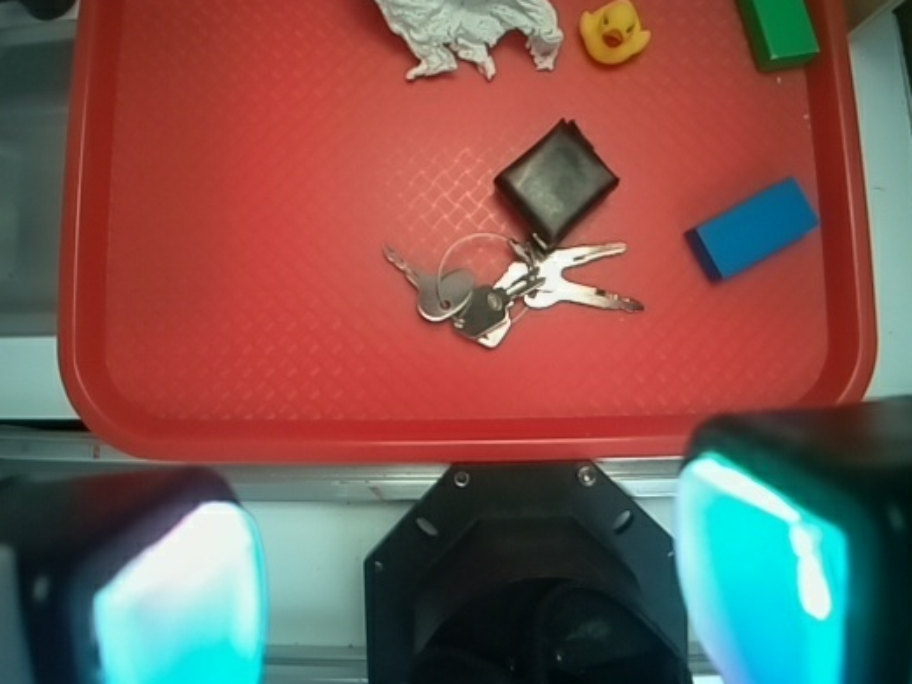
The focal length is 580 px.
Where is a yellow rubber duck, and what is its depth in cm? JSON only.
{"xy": [612, 34], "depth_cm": 29.6}
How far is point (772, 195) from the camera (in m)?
0.290
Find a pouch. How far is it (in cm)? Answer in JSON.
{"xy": [556, 183], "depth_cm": 28.0}
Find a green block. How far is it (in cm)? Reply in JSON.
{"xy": [772, 13], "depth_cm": 30.0}
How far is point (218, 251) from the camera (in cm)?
30.0
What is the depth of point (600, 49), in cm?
30.1
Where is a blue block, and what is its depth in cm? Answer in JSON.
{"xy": [751, 228], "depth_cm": 28.8}
